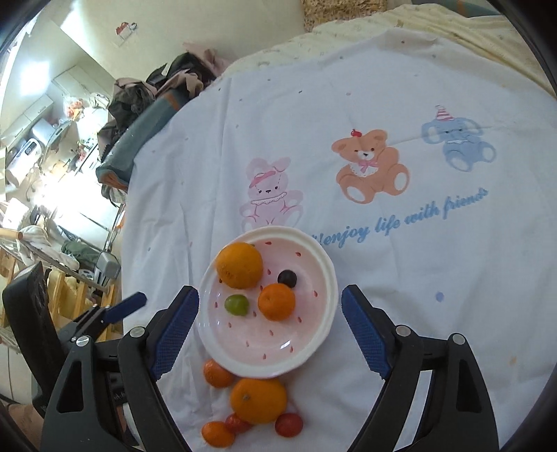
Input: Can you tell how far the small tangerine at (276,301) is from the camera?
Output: 229 millimeters.
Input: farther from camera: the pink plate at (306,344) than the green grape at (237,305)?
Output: No.
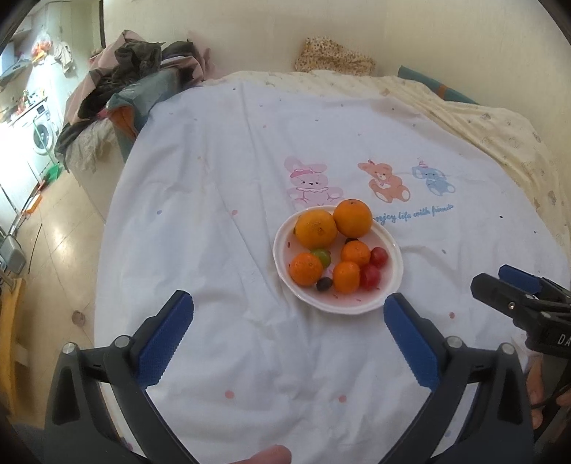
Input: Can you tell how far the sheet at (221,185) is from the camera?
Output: 400 millimeters.
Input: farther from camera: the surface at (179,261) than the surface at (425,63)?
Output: No.
